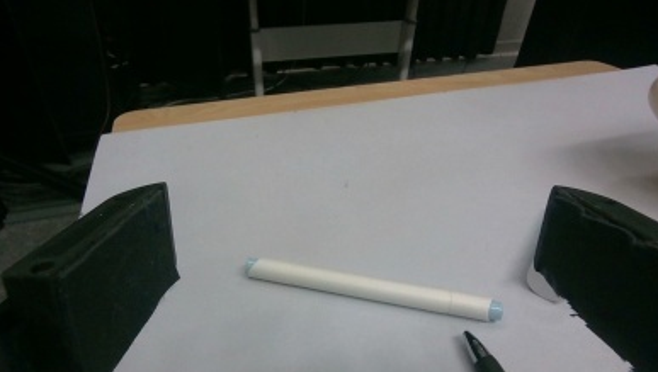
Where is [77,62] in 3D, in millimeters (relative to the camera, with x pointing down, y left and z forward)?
(-399, 810, 1155)

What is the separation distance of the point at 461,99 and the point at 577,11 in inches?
42.14

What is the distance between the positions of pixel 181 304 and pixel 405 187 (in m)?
0.191

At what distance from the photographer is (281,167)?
327mm

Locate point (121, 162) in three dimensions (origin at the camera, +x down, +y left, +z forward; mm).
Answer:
(-21, 186, 325)

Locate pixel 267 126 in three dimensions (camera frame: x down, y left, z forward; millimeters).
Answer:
(-63, 65, 387)

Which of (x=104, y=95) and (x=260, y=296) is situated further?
(x=104, y=95)

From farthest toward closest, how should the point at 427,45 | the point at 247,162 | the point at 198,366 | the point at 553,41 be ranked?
the point at 427,45
the point at 553,41
the point at 247,162
the point at 198,366

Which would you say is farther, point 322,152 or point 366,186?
point 322,152

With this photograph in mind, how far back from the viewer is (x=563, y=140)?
387mm

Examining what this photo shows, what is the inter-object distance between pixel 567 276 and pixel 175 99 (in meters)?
1.965

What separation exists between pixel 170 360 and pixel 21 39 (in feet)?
4.204

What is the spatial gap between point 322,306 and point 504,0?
2.738 metres

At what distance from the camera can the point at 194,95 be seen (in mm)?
1777

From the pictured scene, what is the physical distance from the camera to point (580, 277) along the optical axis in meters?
0.077

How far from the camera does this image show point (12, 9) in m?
1.018

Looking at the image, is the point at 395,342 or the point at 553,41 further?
the point at 553,41

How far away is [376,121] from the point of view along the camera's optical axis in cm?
40.5

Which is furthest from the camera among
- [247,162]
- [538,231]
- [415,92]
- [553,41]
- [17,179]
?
[553,41]

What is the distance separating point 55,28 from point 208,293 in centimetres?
127.8

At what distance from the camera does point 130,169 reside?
31.6 cm

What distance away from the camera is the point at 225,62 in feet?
5.767

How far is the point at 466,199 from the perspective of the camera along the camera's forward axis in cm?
29.9
